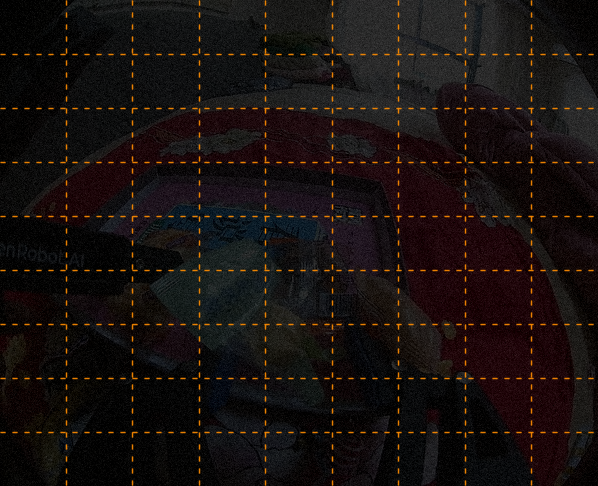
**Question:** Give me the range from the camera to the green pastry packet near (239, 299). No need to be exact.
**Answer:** About 98 mm.

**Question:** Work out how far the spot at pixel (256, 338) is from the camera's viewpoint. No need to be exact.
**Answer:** About 94 mm.

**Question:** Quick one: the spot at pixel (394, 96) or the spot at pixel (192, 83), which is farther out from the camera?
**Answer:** The spot at pixel (394, 96).

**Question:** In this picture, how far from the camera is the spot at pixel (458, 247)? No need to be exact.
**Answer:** About 208 mm.

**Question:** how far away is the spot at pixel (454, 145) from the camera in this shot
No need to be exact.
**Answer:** About 511 mm.

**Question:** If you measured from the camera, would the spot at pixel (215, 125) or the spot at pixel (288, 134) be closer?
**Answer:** The spot at pixel (288, 134).

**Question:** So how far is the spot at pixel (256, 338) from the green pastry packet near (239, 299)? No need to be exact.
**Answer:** About 19 mm.

